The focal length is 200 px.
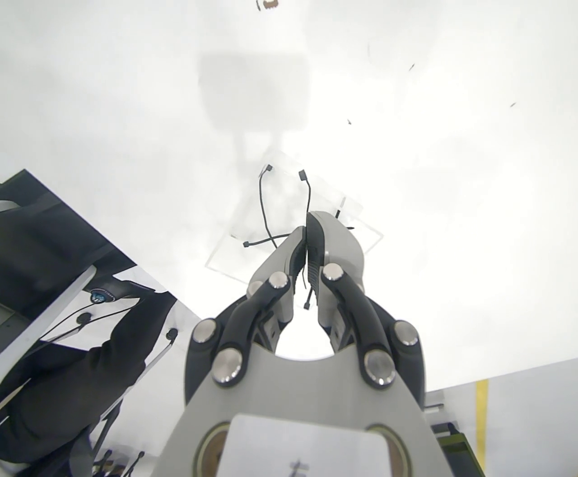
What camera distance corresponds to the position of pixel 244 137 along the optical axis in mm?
145

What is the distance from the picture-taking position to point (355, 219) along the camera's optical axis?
0.587 feet

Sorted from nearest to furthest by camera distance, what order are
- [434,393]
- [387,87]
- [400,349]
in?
1. [400,349]
2. [387,87]
3. [434,393]

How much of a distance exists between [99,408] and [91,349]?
169 millimetres

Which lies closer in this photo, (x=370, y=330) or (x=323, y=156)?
(x=370, y=330)

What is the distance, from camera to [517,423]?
200.4 centimetres

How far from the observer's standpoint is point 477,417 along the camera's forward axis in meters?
1.940

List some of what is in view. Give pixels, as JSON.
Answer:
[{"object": "clear plate", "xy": [235, 257]}]

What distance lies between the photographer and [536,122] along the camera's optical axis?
142mm

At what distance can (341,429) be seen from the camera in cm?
4.5

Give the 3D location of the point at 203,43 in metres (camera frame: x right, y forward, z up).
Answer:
(-0.061, 0.120, 0.107)

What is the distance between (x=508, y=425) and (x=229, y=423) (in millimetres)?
3505

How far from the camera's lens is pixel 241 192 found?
0.542 ft

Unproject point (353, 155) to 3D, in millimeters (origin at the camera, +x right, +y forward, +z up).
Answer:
(36, 153, 51)

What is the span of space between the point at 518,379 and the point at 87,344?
3.155 metres

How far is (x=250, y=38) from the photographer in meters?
0.119

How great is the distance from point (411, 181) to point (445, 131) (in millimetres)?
40

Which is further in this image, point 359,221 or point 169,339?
point 169,339
